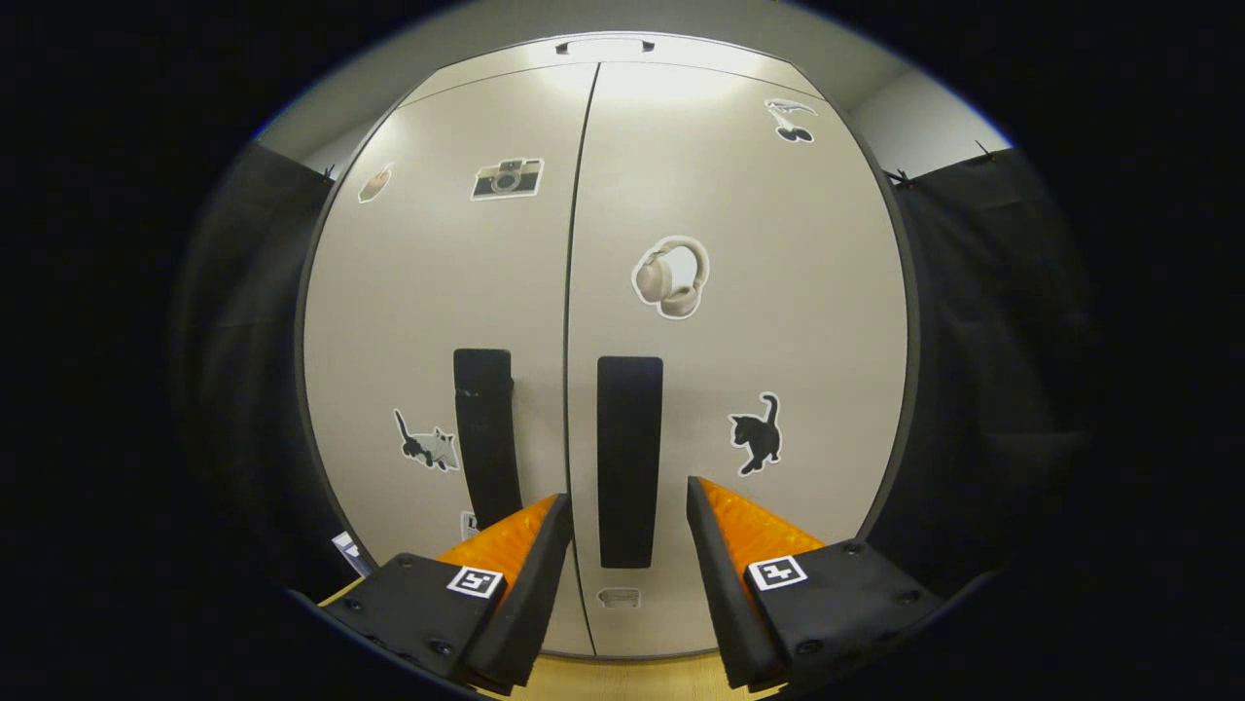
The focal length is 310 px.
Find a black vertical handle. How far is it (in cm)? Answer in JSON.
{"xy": [628, 376], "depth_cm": 14.8}
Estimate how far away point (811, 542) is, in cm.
7.4
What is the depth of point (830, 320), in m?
0.180
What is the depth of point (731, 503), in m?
0.115
